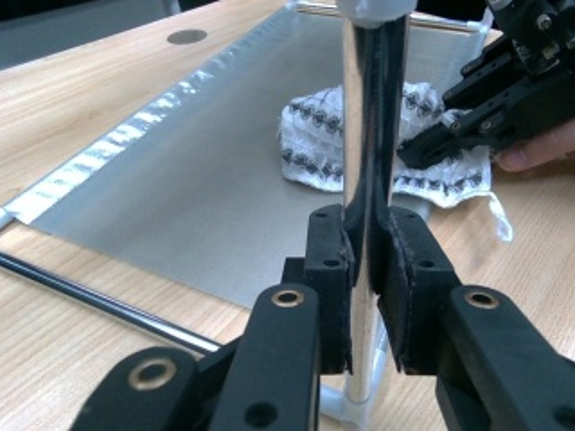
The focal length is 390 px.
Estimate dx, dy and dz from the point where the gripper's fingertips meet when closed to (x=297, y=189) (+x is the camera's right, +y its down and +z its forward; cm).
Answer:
(-1.3, -2.5, 16.6)

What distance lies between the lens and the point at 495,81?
24.3cm

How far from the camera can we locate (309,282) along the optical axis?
0.259 feet

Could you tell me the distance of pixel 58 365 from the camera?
0.200 m

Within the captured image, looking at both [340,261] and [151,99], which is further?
[151,99]

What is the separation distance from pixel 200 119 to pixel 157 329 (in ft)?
0.685

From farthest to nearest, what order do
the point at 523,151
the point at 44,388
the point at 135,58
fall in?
the point at 135,58 > the point at 523,151 > the point at 44,388

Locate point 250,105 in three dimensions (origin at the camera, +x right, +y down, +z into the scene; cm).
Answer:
(-3.4, -10.4, 36.9)

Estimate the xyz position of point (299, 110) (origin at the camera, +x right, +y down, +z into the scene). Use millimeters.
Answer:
(9, -72, 267)

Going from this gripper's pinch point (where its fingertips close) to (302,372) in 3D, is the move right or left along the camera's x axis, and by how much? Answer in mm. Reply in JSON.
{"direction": "left", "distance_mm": 19}

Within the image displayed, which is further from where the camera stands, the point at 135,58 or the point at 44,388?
the point at 135,58

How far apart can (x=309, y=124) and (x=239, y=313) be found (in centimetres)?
13.5

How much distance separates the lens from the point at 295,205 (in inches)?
10.44

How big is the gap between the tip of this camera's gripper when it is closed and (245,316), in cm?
11.6

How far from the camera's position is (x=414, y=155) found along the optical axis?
25.4 cm

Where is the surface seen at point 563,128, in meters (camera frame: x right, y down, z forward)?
(0.164, -0.052, 0.216)

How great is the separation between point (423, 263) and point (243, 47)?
44.9cm

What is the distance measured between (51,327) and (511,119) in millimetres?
277

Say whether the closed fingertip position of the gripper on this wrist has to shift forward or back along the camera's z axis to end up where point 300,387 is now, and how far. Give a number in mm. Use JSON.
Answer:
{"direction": "back", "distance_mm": 59}

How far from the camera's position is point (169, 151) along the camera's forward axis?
32.4 centimetres

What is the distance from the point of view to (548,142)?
0.223 metres

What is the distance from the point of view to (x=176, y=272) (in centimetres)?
23.4

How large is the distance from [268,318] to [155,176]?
25.7 cm

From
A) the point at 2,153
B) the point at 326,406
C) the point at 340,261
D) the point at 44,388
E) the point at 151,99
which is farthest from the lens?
the point at 151,99

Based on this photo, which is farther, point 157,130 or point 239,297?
point 157,130

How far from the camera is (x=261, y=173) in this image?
0.294 m

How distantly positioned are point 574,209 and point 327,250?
239mm
